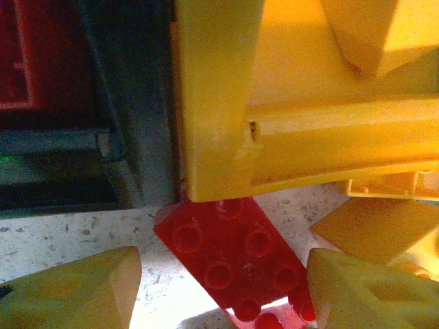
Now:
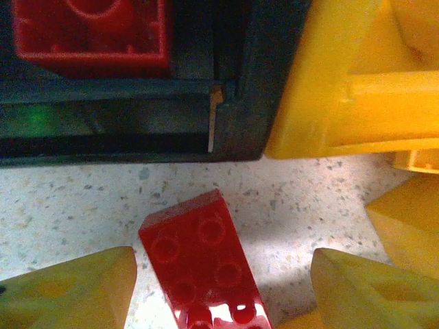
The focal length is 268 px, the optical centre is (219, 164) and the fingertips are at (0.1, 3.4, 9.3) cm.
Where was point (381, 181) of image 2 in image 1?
[329, 200]
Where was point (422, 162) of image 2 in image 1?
[360, 188]
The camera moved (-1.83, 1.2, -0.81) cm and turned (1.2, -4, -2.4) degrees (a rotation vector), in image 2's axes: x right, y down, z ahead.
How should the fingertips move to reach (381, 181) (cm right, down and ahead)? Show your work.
Match in image 1: (329, 200)
Lens distortion: small
Without the rotation = (329, 200) rotated by (-1.2, 4, 2.4) degrees = (350, 212)
Shift in x = 350 − 381 = -31 px
Pixels from centre = 350 − 219 = 131 px
Depth = (focal length × move right − pixels from centre × move ahead) / shift = (268 × (-1.83) − 131 × (-0.81)) / (-31) = (-490.44 − (-106.11)) / (-31) = -384.33 / (-31) = 12.4 cm
Right of the camera = (x − centre x) × depth / focal length = (381 − 219) × 12.4 / 268 = 7.5 cm
Down from the camera = (y − centre y) × depth / focal length = (181 − 164) × 12.4 / 268 = 0.8 cm
From the fingertips = (right, down, depth) − fingertips = (7.5, 0.8, 12.4) − (0.1, 3.4, 9.3) = (7.4, -2.6, 3.1) cm
Would the fingertips close on that exact spot? no
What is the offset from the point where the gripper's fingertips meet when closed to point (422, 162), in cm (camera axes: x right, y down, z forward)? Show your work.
Match in image 1: (360, 188)
Lens distortion: small
Without the rotation = (360, 188) rotated by (-1.2, 4, 2.4) degrees = (384, 201)
Shift in y = 201 − 162 = 39 px
Pixels from centre = 201 − 164 = 37 px
Depth = (focal length × move down − pixels from centre × move ahead) / shift = (268 × 1.2 − 37 × (-0.81)) / 39 = (321.6 − (-29.97)) / 39 = 351.57 / 39 = 9.0 cm
Right of the camera ≈ 7.0 cm
Down from the camera ≈ 0.0 cm
From the fingertips = (right, down, depth) − fingertips = (7.0, 0.0, 9.0) − (0.1, 3.4, 9.3) = (6.9, -3.4, -0.3) cm
Would the fingertips close on that exact spot? no
